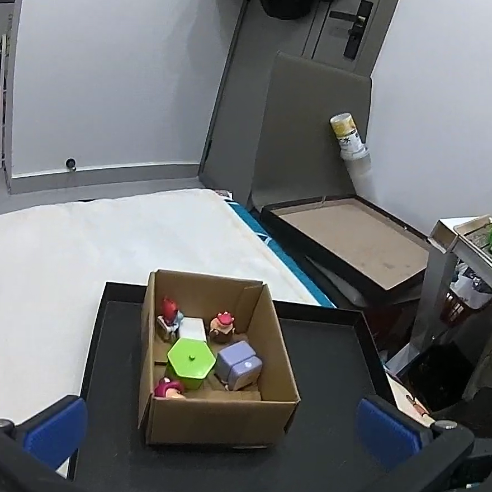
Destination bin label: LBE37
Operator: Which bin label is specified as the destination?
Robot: LBE37
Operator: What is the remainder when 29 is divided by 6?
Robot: The remainder is 5.
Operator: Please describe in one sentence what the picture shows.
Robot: A cardboard box holding several small colourful objects rests in a shallow black tray between two blue-padded gripper fingers, with a white-covered surface and a grey door in the background.
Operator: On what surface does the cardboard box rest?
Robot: A shallow black tray
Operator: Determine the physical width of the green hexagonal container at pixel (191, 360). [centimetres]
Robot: 5.4 cm
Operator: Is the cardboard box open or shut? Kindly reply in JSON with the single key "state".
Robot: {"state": "open"}
